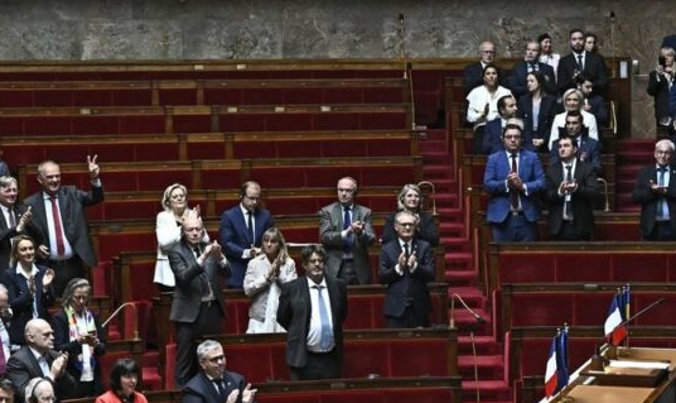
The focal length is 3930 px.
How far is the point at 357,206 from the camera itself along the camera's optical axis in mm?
17719

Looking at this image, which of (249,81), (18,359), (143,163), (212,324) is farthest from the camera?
(249,81)

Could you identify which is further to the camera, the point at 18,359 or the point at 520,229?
the point at 520,229

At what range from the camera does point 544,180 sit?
18.6 m

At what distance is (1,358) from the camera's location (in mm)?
14308

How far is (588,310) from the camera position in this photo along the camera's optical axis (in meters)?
17.0

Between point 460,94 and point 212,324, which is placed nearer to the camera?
point 212,324

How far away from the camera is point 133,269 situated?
17812 millimetres

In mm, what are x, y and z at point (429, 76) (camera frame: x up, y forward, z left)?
(824, 25964, -603)

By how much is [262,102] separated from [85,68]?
241cm

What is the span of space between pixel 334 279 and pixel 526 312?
4.35ft

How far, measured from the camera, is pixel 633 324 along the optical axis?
54.8ft

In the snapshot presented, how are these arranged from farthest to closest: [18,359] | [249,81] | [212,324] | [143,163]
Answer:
[249,81]
[143,163]
[212,324]
[18,359]

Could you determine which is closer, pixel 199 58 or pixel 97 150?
pixel 97 150

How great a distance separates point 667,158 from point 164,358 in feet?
10.4

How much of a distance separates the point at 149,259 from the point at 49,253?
1037mm

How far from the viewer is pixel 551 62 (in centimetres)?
2269

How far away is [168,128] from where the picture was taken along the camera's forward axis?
22.0m

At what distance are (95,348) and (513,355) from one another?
7.18ft

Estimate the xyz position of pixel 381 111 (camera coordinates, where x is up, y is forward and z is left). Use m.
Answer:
(0.52, 22.66, -0.25)

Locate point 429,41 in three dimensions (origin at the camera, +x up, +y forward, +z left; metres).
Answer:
(1.11, 27.34, -0.64)

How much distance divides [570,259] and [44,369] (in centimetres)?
472

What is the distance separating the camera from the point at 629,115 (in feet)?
76.2
